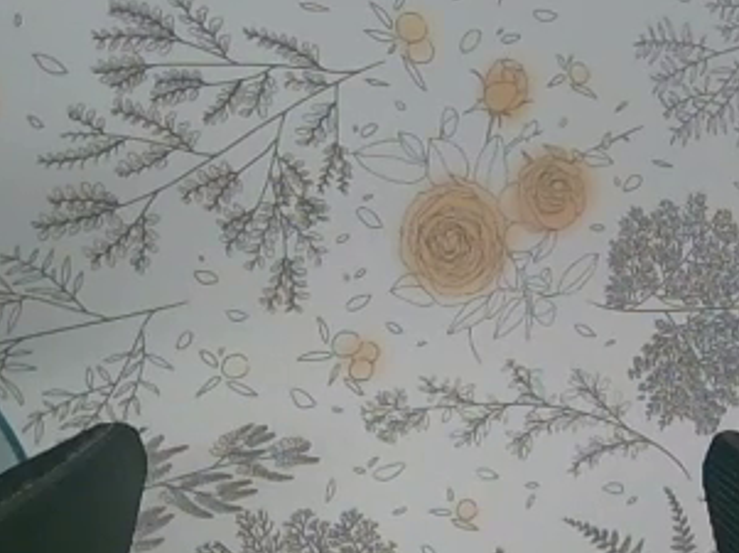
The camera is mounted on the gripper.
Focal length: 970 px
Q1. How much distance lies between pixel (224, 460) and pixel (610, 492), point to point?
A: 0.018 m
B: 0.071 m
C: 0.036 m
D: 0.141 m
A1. D: 0.141 m

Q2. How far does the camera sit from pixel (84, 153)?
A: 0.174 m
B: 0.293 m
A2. B: 0.293 m

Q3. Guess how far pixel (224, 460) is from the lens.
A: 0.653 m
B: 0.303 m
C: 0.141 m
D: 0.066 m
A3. B: 0.303 m

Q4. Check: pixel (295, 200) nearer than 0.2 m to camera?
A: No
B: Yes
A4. A: No

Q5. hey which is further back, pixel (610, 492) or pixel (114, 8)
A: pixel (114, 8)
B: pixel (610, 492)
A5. B: pixel (610, 492)

